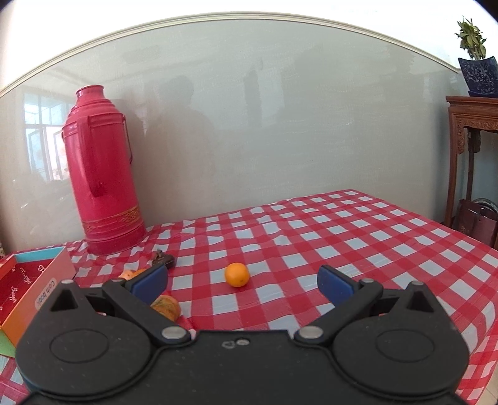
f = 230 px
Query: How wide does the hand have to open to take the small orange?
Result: 33 millimeters
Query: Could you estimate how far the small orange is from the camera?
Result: 281 millimeters
